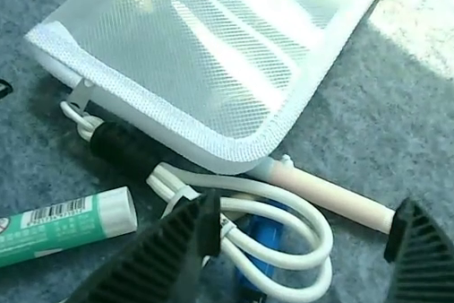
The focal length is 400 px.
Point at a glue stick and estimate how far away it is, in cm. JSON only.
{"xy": [42, 227], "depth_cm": 15.9}
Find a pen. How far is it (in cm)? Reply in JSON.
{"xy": [332, 196], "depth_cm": 18.8}
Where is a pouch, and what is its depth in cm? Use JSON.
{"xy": [221, 29], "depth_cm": 22.6}
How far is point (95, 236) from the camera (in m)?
0.164
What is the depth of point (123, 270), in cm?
8.9
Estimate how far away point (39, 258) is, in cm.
17.2
